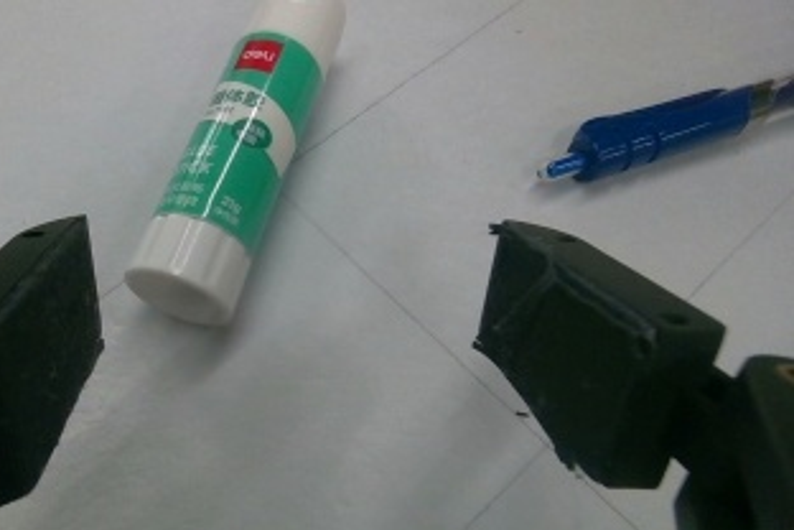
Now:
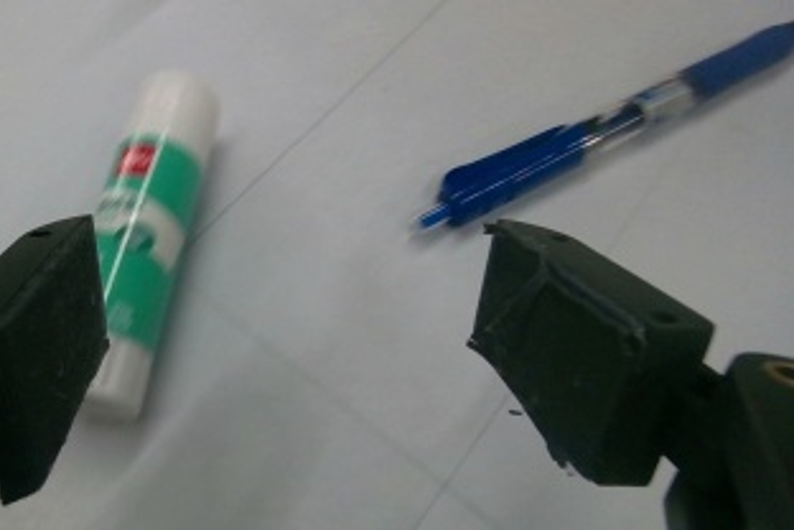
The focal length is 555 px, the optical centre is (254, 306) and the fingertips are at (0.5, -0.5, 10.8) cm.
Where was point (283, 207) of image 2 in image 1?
[399, 136]
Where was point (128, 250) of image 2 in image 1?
[246, 143]
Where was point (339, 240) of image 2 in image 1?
[456, 178]
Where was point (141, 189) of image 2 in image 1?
[263, 85]
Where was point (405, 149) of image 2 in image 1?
[537, 94]
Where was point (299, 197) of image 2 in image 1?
[416, 128]
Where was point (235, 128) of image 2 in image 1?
[354, 51]
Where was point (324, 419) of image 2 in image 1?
[420, 360]
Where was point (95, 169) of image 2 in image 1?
[201, 73]
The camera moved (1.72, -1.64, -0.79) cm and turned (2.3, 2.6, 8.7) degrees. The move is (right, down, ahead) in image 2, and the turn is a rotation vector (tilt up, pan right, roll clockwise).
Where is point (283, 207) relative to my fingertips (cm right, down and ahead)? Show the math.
Same point in image 1: (399, 136)
Lens distortion: small
With the camera's turn undone = (399, 136) rotated by (-2.3, -2.6, -8.7) degrees = (346, 144)
Disparity in x = 346 − 283 = 63 px
Pixels from centre = 346 − 254 = 92 px
Depth = (focal length × move right − pixels from centre × move ahead) ÷ disparity = (555 × 1.72 − 92 × (-0.79)) ÷ 63 = (954.6 − (-72.68)) ÷ 63 = 1027.28 ÷ 63 = 16.3 cm
Right of the camera = (x − centre x) × depth ÷ focal length = (283 − 254) × 16.3 ÷ 555 = 0.9 cm
Down from the camera = (y − centre y) × depth ÷ focal length = (207 − 306) × 16.3 ÷ 555 = -2.9 cm
Offset = (right, down, depth) − fingertips = (0.9, -2.9, 16.3) − (0.5, -0.5, 10.8) = (0.4, -2.4, 5.5) cm
Between the fingers? no
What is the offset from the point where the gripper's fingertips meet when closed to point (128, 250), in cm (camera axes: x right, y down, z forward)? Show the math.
Same point in image 1: (246, 143)
Lens distortion: small
With the camera's turn undone = (246, 143) rotated by (-2.3, -2.6, -8.7) degrees = (198, 171)
Disparity in y = 171 − 250 = -79 px
Pixels from centre = 171 − 306 = -135 px
Depth = (focal length × move down − pixels from centre × move ahead) ÷ disparity = (555 × (-1.64) − (-135) × (-0.79)) ÷ (-79) = (-910.2 − 106.65) ÷ (-79) = -1016.85 ÷ (-79) = 12.9 cm
Right of the camera = (x − centre x) × depth ÷ focal length = (128 − 254) × 12.9 ÷ 555 = -2.9 cm
Down from the camera = (y − centre y) × depth ÷ focal length = (250 − 306) × 12.9 ÷ 555 = -1.3 cm
Offset = (right, down, depth) − fingertips = (-2.9, -1.3, 12.9) − (0.5, -0.5, 10.8) = (-3.4, -0.8, 2.1) cm
Between the fingers? no
